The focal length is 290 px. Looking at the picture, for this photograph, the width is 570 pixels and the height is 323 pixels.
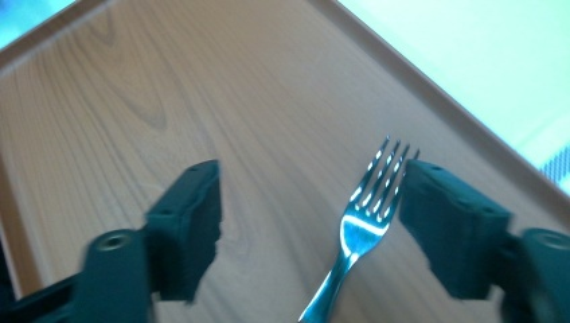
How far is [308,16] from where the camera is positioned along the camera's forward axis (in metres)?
0.22

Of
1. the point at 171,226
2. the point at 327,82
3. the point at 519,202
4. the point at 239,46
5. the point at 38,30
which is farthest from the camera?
the point at 38,30

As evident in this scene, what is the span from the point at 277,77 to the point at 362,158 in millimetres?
81

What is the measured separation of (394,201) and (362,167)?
0.087ft

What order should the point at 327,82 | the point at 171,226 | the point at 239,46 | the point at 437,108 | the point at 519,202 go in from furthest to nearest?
the point at 239,46 → the point at 327,82 → the point at 437,108 → the point at 519,202 → the point at 171,226

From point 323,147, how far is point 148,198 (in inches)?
4.61

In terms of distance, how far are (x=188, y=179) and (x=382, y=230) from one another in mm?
117

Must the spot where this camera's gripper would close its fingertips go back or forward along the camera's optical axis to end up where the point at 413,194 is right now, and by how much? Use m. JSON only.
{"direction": "back", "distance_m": 0.019}

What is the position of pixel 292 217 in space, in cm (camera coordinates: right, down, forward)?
(0.5, 3.3, 17.2)

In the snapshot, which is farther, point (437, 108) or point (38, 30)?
point (38, 30)

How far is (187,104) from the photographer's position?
208 millimetres

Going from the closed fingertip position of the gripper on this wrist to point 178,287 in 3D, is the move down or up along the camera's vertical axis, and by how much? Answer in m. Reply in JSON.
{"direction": "down", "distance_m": 0.023}

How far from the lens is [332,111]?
19.0 centimetres

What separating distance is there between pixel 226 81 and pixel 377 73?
0.10 metres

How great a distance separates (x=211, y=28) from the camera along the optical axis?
22.7 cm

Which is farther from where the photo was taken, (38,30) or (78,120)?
(38,30)

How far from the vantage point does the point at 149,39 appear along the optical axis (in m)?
0.23

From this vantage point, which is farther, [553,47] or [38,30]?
[38,30]

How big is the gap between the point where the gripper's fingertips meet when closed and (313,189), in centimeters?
6.4

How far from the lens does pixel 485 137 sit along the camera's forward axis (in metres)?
0.16

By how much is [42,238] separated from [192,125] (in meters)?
0.12

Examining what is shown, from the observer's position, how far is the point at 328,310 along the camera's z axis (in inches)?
5.98

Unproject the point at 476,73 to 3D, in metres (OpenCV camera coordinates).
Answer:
(0.122, -0.056, 0.185)

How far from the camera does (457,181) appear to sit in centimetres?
8.3

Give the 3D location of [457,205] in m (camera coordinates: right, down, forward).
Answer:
(0.043, 0.011, 0.073)

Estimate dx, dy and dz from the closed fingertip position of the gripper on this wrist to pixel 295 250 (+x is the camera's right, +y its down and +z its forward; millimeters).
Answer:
(-3, 44, 53)

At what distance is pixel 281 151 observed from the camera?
0.610 ft
